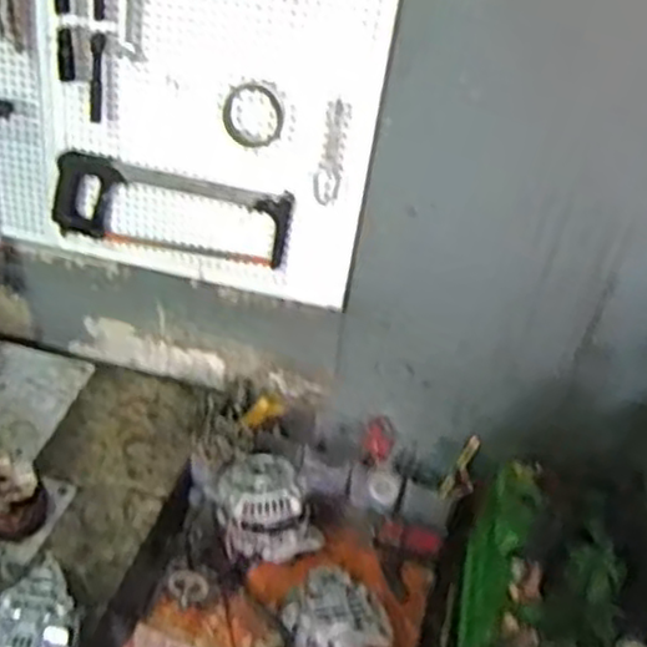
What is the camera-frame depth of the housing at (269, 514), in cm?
136.1
